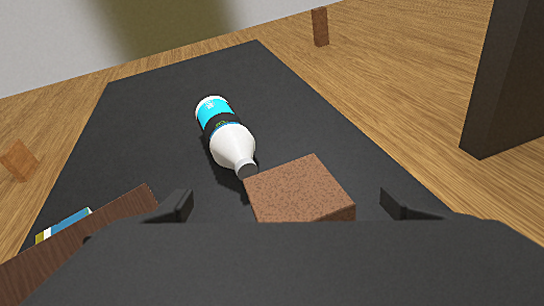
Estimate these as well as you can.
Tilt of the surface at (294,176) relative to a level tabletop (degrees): 0 deg
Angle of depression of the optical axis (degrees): 38 deg
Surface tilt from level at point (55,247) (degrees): 43 deg
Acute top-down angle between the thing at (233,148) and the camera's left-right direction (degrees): 66 deg
